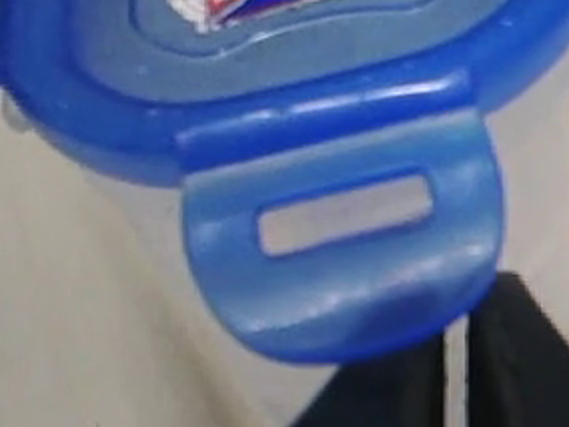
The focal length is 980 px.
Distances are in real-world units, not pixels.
The distance of the point at [419, 87] from the point at [517, 35] is about 1.4cm.
The Euclidean distance from the point at [471, 153] to the point at [489, 61] measures 1.2cm.
The actual distance between the point at [477, 275] and the point at [201, 133] is close to 3.4cm.
The camera is separated from the point at [419, 87] by 10.7cm.
From the lens, the point at [517, 35] is about 11.0cm away.
The distance between the lens and the point at [489, 61] is 10.9cm.
In camera coordinates, the point at [477, 275] has a depth of 10.3cm.
